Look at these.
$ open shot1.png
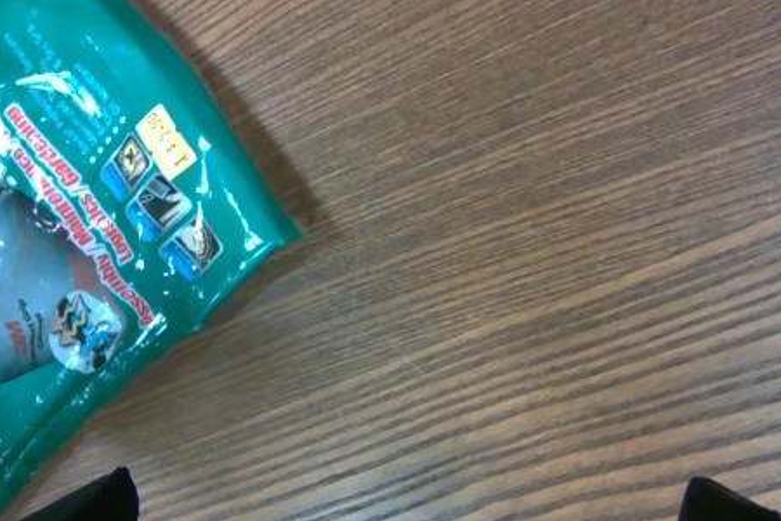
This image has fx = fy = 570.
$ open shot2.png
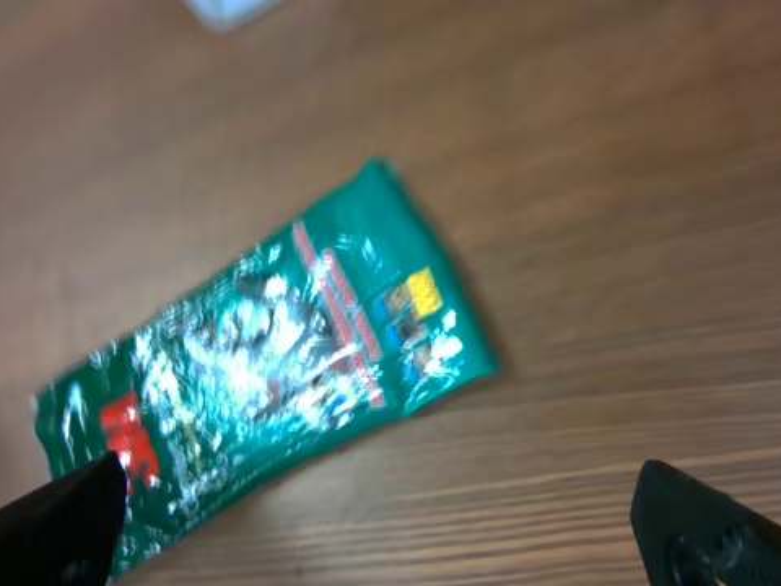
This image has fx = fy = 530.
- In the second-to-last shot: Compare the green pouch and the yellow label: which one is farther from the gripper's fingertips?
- The green pouch
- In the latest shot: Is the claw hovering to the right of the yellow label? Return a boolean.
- False
